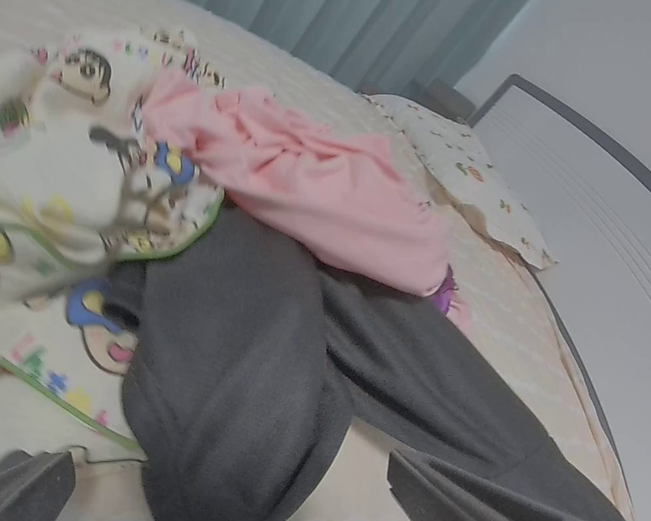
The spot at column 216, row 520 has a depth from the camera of 10 centimetres.
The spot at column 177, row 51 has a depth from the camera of 22 centimetres.
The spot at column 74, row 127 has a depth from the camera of 11 centimetres.
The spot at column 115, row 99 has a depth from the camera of 18 centimetres.
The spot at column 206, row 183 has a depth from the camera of 18 centimetres.
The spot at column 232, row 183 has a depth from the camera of 19 centimetres.
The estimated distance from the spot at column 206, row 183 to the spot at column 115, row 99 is 9 centimetres.
